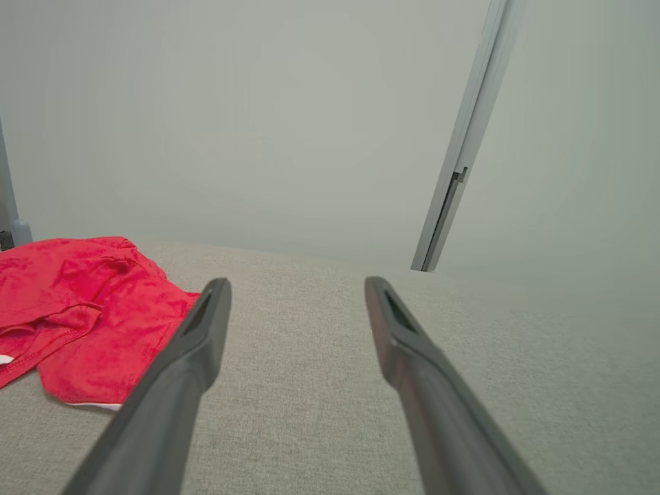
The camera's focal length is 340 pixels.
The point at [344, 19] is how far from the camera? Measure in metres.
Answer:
0.623 m.
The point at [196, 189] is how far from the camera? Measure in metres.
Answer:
0.731 m.
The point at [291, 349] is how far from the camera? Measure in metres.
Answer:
0.309 m.
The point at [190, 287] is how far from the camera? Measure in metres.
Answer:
0.377 m.
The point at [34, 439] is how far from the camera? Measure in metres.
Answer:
0.197 m.
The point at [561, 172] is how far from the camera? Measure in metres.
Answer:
0.777 m.
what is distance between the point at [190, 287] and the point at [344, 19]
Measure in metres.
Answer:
approx 0.563 m
